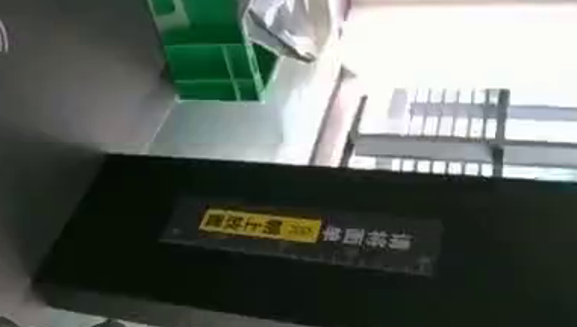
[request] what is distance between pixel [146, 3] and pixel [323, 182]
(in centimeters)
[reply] Roughly 30.2 cm
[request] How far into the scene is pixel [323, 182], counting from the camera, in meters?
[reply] Roughly 0.537 m
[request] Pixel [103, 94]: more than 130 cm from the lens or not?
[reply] No
